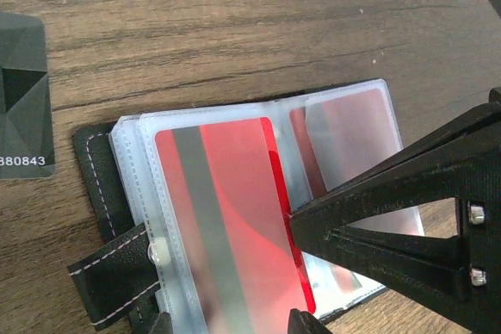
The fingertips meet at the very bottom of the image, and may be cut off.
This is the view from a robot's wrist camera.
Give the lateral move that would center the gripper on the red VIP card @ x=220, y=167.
0.004 metres left
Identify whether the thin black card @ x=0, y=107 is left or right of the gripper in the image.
left
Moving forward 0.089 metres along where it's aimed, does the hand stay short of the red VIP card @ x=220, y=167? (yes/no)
no
